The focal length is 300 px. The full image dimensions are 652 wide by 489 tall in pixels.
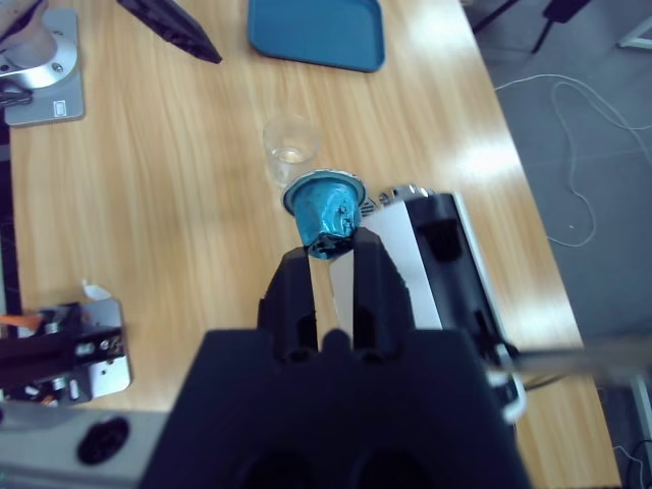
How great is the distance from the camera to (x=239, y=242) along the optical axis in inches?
16.93

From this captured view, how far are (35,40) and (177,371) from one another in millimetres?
454

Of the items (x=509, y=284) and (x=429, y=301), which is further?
(x=509, y=284)

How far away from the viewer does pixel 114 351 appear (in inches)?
13.75

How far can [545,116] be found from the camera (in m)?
1.711

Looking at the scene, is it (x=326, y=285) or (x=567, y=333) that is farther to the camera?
(x=567, y=333)

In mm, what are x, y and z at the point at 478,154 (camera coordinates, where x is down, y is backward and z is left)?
(-198, -571, -272)

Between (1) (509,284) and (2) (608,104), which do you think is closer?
(1) (509,284)

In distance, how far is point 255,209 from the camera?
44.5 cm

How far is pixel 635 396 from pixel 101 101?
2.304 meters

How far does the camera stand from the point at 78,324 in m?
0.348

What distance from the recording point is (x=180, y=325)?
0.393 meters

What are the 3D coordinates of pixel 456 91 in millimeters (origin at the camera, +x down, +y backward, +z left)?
(-327, -588, -238)

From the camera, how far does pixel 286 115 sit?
486 mm

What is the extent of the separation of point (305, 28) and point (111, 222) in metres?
0.449

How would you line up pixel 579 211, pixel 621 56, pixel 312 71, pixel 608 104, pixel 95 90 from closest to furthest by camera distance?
pixel 95 90, pixel 312 71, pixel 579 211, pixel 608 104, pixel 621 56

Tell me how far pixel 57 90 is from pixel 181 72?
0.167 metres

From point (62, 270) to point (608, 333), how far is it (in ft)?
6.953

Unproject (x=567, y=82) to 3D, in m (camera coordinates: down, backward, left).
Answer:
(-1.087, -1.818, -1.433)

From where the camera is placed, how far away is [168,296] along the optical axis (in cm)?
39.6

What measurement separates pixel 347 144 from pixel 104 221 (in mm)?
371

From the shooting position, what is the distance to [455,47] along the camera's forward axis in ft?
1.997

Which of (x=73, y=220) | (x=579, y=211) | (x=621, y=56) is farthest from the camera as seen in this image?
(x=621, y=56)
